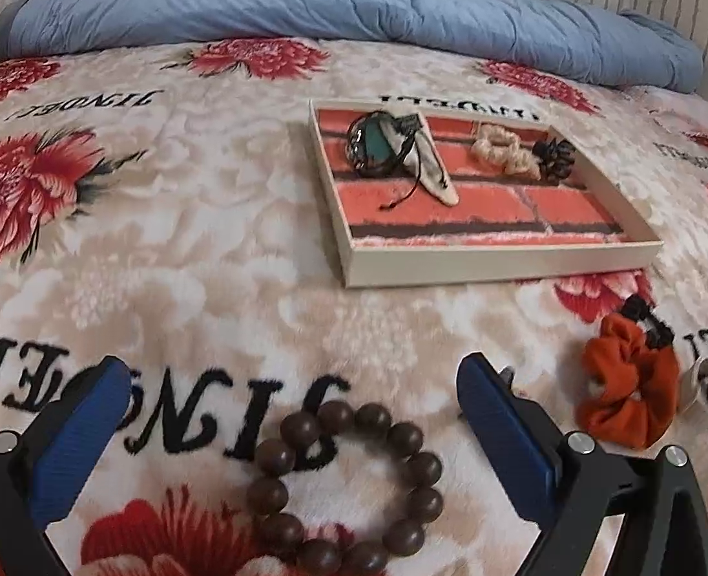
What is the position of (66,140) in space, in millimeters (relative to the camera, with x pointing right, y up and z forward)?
(-329, 166, 350)

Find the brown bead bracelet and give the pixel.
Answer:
[343, 489]

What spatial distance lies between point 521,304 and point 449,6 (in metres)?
0.785

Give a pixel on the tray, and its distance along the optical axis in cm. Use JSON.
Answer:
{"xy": [499, 267], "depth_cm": 27.5}

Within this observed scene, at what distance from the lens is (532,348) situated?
0.255 m

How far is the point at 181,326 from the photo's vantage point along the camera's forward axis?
0.225 metres

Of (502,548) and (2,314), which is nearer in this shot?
(502,548)

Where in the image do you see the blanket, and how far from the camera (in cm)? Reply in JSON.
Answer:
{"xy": [163, 250], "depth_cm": 26.4}

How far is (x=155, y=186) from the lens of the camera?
313 mm

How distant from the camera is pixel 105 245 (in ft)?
0.843

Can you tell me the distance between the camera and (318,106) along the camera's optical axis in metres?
0.397

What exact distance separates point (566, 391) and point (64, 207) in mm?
417

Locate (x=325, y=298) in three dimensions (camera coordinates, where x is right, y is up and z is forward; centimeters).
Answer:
(-1.8, -0.7, 25.9)

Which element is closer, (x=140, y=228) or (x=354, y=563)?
(x=354, y=563)

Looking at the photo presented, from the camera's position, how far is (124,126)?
1.268ft

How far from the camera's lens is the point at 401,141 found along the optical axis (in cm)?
35.9

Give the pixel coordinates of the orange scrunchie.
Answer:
(628, 392)

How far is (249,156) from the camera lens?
0.361 meters

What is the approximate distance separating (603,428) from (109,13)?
101.6 centimetres

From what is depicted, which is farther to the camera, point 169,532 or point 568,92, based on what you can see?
point 568,92

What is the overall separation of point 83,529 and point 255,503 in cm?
8.5
